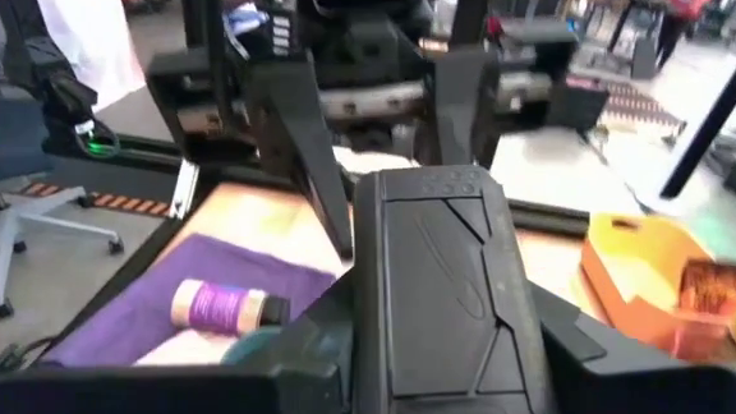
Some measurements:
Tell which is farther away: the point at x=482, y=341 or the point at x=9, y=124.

the point at x=9, y=124

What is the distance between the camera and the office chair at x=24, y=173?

1368 mm

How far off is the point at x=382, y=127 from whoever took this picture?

200 mm

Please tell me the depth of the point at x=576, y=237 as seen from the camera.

679 mm

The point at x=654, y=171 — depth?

3097 mm

